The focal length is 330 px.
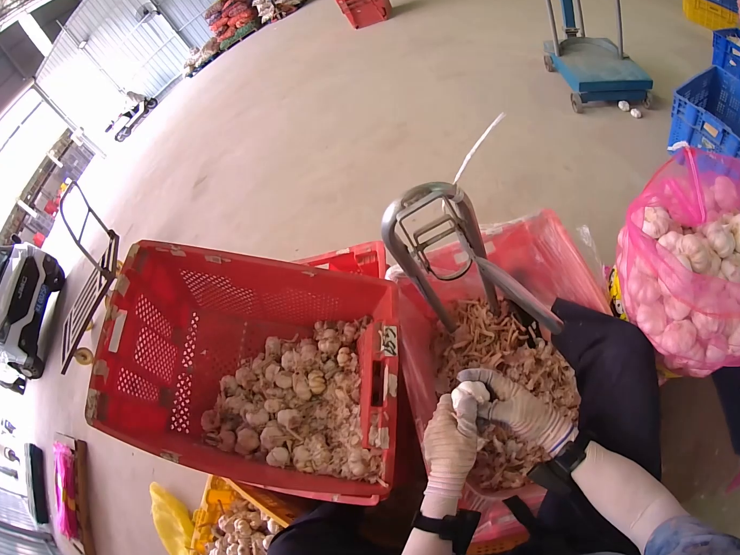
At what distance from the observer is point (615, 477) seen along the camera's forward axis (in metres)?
0.29

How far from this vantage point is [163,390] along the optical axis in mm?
773

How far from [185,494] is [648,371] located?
1.83 meters

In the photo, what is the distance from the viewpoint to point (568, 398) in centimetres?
65.7

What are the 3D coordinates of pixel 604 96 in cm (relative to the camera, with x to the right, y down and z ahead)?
(110.9, -90.1, 113.3)

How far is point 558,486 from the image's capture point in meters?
0.35

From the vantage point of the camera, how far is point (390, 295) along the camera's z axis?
0.69m

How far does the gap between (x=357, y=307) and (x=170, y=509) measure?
1390 mm

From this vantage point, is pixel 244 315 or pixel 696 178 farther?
pixel 244 315

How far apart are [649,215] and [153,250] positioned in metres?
0.97

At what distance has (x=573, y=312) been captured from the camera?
63.4cm

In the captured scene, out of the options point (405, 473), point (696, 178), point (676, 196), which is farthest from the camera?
point (405, 473)

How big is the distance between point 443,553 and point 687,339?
422mm

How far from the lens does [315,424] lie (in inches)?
28.08

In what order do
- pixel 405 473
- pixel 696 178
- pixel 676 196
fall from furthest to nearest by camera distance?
1. pixel 405 473
2. pixel 676 196
3. pixel 696 178

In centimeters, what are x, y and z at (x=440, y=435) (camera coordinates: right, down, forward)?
(9.0, 21.0, 39.6)

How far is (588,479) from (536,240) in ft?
1.71

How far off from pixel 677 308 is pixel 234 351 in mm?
1006

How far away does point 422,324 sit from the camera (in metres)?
0.75

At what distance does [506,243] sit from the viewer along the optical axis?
2.384 feet

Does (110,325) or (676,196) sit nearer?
(676,196)

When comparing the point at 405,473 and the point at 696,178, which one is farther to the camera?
the point at 405,473

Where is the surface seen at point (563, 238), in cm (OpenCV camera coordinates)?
(42.5, -8.9, 64.2)
